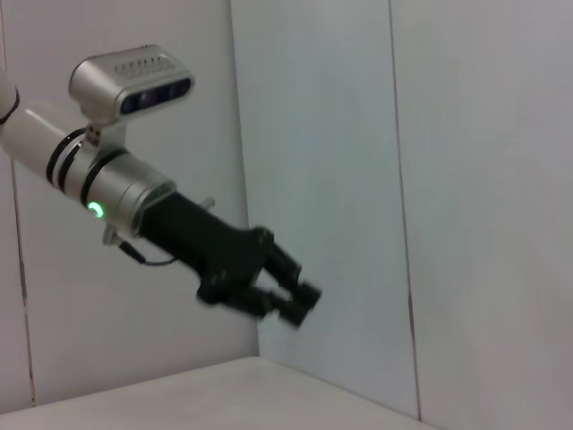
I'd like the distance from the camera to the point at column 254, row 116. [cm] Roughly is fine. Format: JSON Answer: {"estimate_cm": 90}
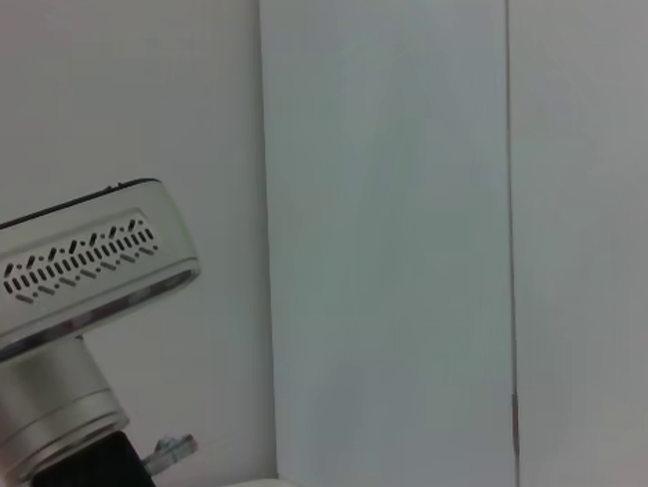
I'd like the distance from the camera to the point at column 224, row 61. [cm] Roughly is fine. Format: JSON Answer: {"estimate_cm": 95}
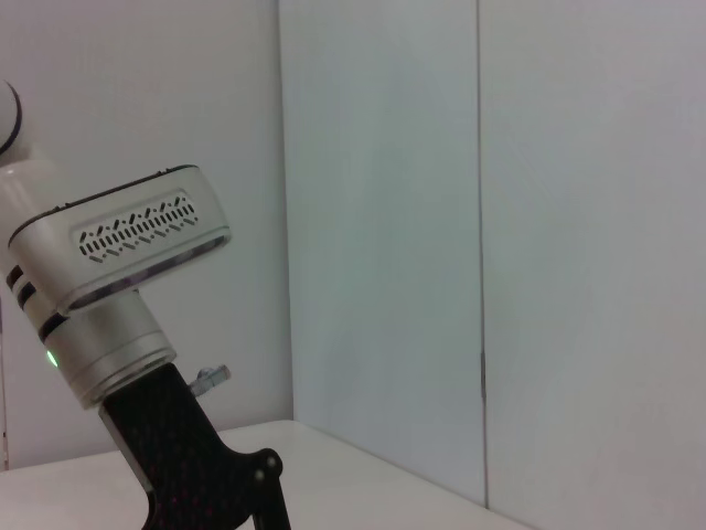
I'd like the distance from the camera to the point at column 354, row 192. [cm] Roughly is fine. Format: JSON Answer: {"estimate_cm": 79}
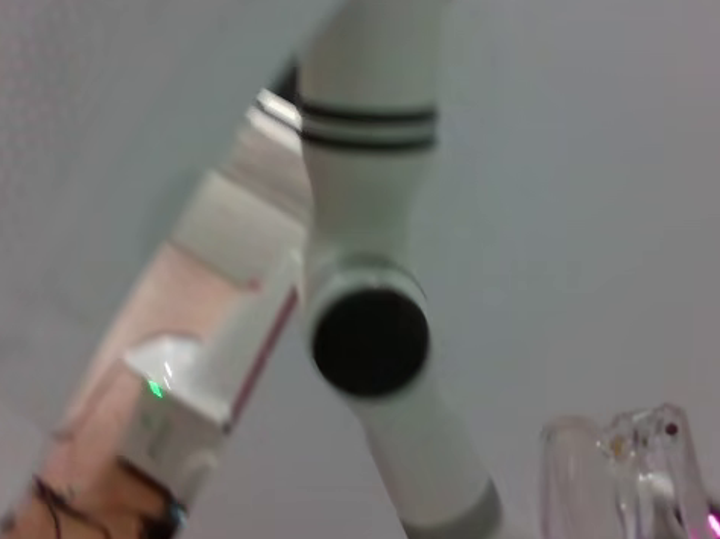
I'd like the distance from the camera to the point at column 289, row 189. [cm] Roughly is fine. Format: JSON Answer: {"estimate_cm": 491}
